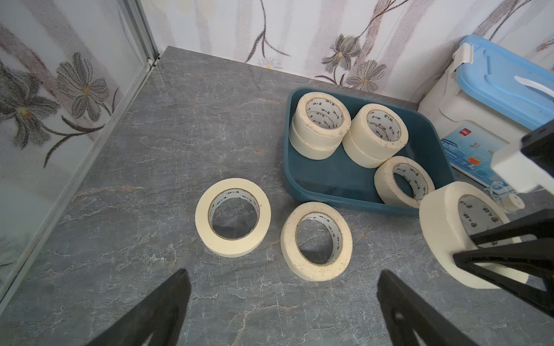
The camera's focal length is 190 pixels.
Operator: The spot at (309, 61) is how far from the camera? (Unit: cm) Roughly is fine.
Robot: Around 54 centimeters
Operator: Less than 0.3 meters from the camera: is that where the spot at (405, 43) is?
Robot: No
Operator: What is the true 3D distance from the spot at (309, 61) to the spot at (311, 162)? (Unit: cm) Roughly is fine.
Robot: Around 30 centimeters
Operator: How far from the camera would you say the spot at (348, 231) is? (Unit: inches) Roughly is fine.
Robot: Around 13 inches
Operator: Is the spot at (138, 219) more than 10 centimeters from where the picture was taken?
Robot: Yes
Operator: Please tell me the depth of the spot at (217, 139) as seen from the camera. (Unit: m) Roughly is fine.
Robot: Around 0.41 meters
